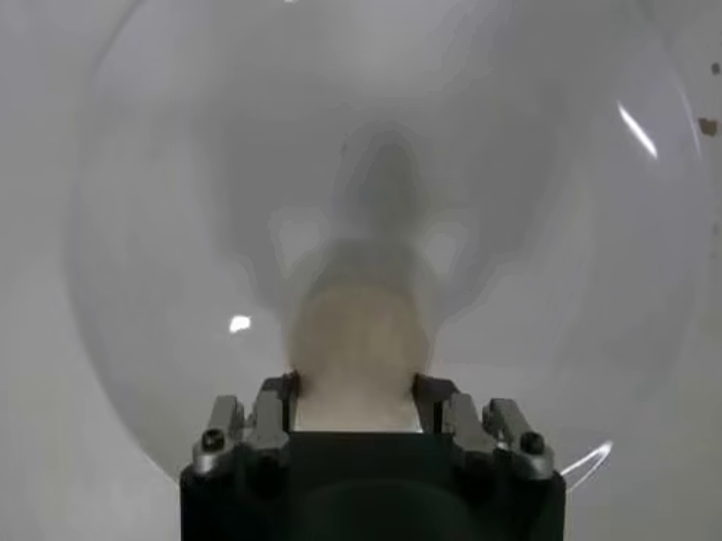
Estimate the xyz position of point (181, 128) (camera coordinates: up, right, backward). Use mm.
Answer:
(67, -86, -228)

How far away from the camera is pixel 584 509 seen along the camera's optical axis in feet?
0.945

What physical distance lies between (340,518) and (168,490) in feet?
0.594

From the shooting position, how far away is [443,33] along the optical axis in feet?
0.783

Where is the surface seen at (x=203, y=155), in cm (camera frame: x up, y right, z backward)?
(5.6, -7.7, -23.3)

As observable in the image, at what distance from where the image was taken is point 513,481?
5.76 inches

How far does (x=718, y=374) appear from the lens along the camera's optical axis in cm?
28.6

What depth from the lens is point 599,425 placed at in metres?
0.281

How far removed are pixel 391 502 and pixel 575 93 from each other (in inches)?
8.48

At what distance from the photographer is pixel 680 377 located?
0.933 ft

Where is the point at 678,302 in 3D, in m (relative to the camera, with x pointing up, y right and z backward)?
(-0.017, 0.172, -0.274)

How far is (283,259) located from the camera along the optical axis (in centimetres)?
25.1

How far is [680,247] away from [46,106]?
0.335 metres

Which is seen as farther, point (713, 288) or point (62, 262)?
point (713, 288)

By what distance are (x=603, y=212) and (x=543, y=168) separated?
3.9 centimetres

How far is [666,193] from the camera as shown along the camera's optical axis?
0.834ft

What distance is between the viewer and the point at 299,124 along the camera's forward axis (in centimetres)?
24.1

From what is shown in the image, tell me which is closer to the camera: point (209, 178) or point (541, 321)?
point (209, 178)

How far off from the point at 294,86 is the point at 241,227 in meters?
0.074

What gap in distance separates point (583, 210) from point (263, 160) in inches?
6.57

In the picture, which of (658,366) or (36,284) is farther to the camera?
(658,366)
